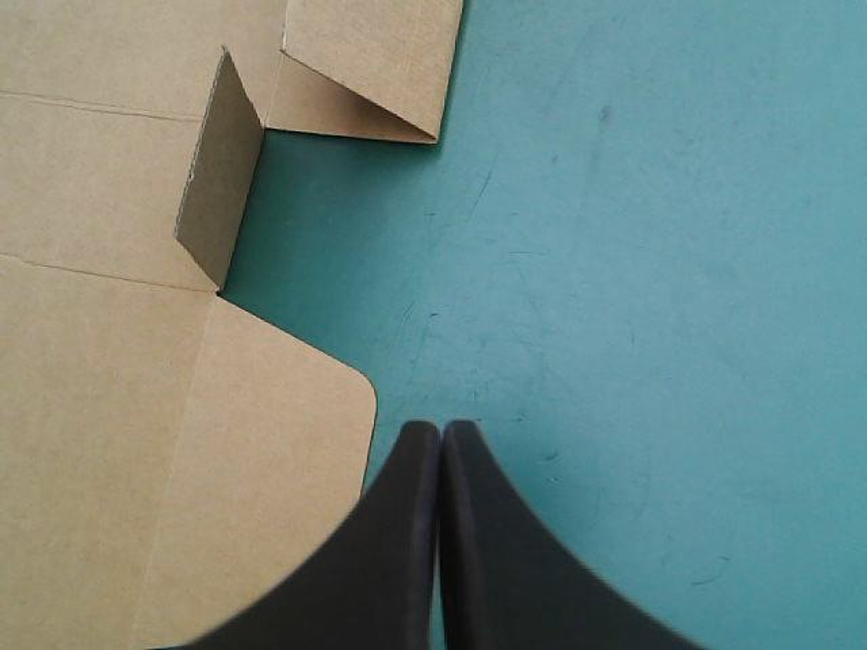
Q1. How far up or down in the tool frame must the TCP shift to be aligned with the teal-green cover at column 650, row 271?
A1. The gripper should go 3.9 cm down.

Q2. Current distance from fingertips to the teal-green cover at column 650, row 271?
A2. I estimate 25.4 cm.

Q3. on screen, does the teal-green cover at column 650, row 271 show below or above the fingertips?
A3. The teal-green cover at column 650, row 271 appears above the fingertips in the image.

